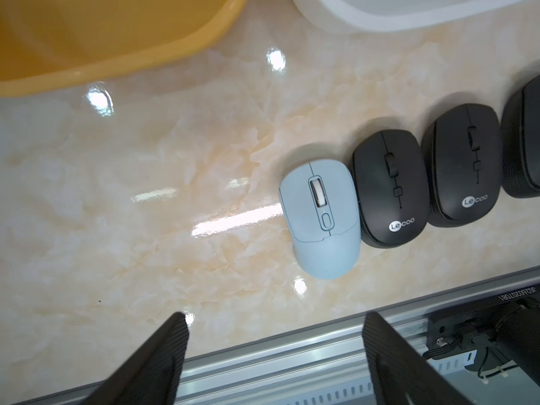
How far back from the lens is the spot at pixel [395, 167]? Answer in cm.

Approximately 16.6 cm

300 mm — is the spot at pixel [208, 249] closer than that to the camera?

Yes

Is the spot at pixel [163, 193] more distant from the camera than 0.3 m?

No

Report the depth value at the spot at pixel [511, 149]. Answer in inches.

Approximately 7.0 in

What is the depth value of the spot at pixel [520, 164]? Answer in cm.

Approximately 17.5 cm

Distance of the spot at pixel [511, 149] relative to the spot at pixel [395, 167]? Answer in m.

Approximately 0.105 m

